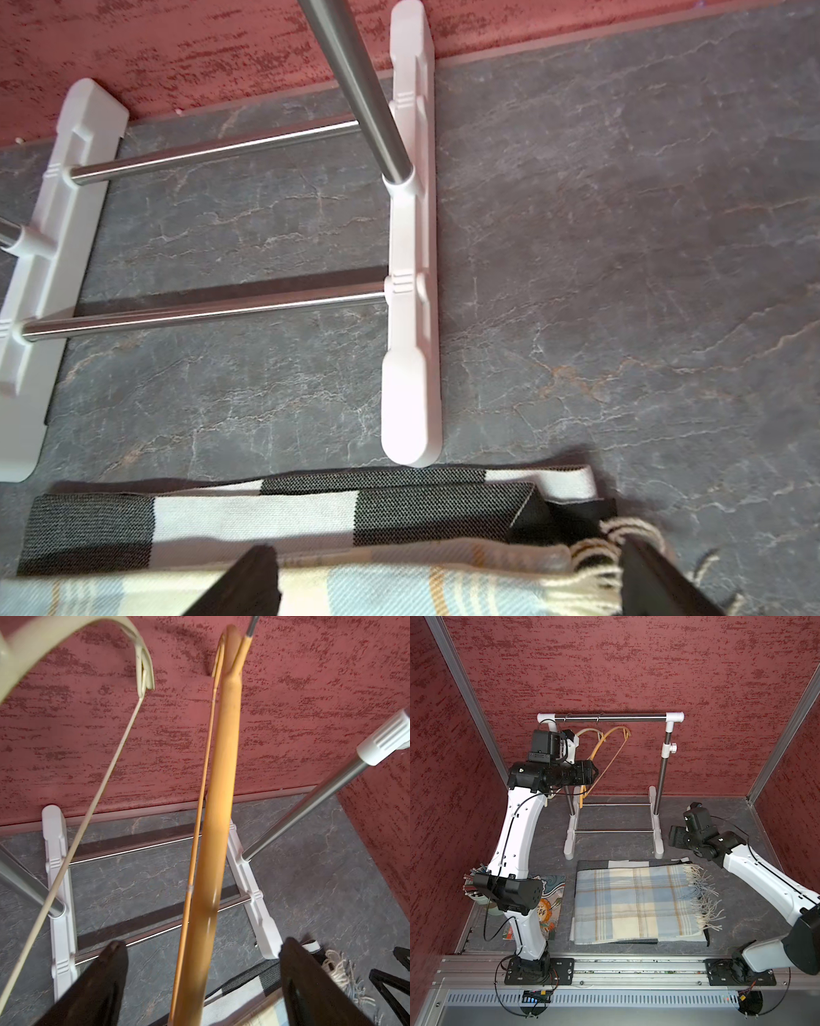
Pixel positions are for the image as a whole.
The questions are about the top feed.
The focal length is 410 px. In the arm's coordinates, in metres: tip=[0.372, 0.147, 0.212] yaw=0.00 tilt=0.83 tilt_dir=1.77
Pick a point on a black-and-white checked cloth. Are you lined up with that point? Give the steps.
Black-and-white checked cloth: at (422, 508)
Spot straight below the gripper: (507, 521)
Offset right in the picture ≈ -0.057 m
Offset up in the picture ≈ 0.006 m
Picture right, in the arm's axes = (cos(yaw), sin(yaw)) = (cos(0.00), sin(0.00)) = (1.000, 0.000)
Picture up, in the arm's axes = (-sin(yaw), cos(yaw)) = (0.000, 1.000)
Move = offset right × picture right + offset up × picture up = -0.057 × (1.000, 0.000) + 0.006 × (0.000, 1.000) = (-0.057, 0.006) m
Goal = tip + move = (0.372, 0.147) + (-0.057, 0.006) = (0.315, 0.153) m
Length of the move = √((-0.057)² + 0.006²) = 0.057 m
Lined up (within 0.02 m)? 0.057 ≥ 0.02, so no
